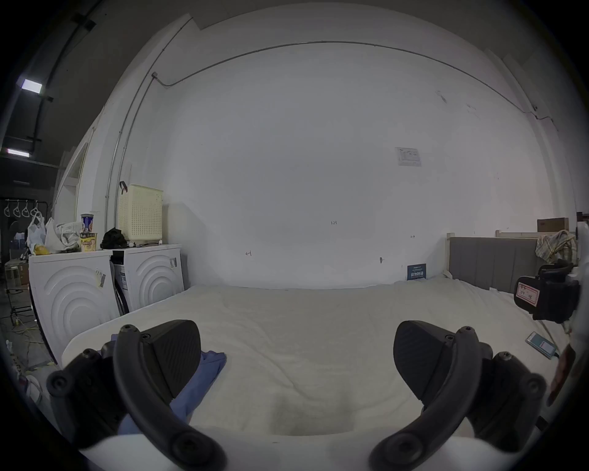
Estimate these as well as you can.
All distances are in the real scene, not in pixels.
(1) I'd like to know the distance between point <212, 333> and point <436, 143>. No need to be exact.
Solution: 79 inches
(2) Which of the two, point <412, 258> or point <255, 113>, is further from the camera?
Solution: Point <255, 113>
(3) Say the depth of point <320, 248>. No need to be exact.
Solution: 48 inches
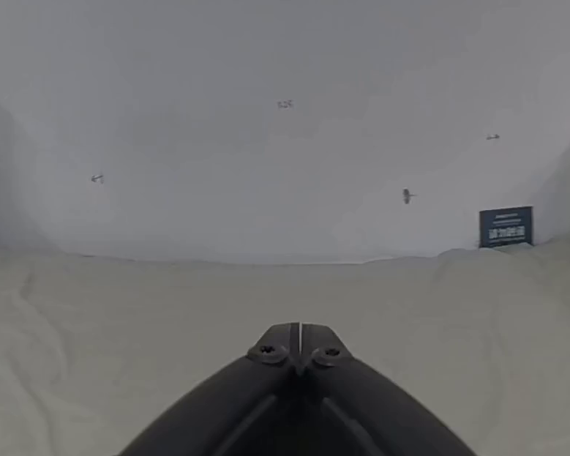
(4) I'd like to know the distance between point <157, 145> and point <292, 312>. No need to be exact.
Solution: 28 inches
(5) Which of the two, point <292, 312> or point <138, 3>, is further from the camera?
Solution: Point <138, 3>
(6) Say the depth of point <2, 448>. No need to be exact.
Solution: 16 inches
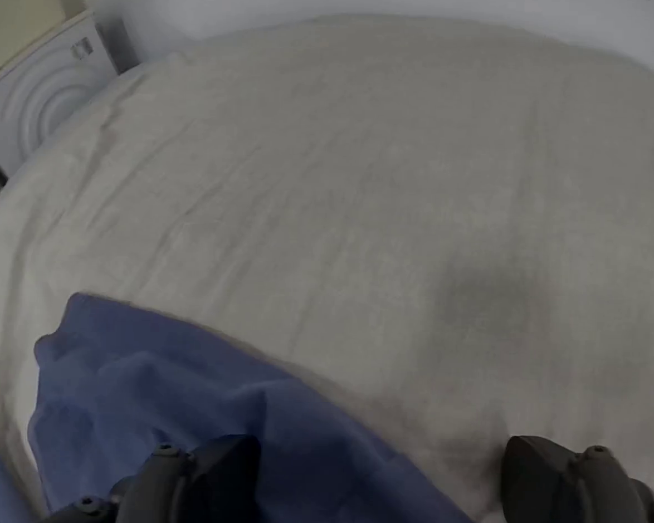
(7) I'd like to know the distance between point <504, 487> and point <354, 43>. No need to be exact.
Solution: 18 inches
(8) Which of the two, point <499, 96> or point <561, 374>, is further from the camera?
Solution: Point <499, 96>
(9) Say the depth of point <354, 43>. No need to be exact.
Solution: 14 inches
